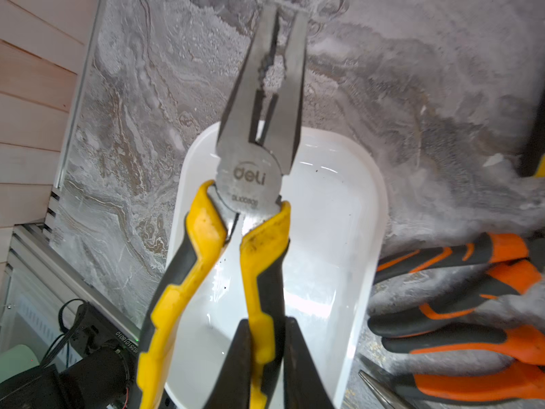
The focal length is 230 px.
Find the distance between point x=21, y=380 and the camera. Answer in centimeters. about 20.6 centimeters
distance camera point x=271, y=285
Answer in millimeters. about 73 millimeters
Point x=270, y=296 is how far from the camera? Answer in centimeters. about 7.4 centimeters
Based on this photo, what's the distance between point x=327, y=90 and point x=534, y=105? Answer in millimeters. about 150 millimeters
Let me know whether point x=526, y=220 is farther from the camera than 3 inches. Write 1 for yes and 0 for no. 1
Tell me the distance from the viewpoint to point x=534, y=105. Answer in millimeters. about 167 millimeters
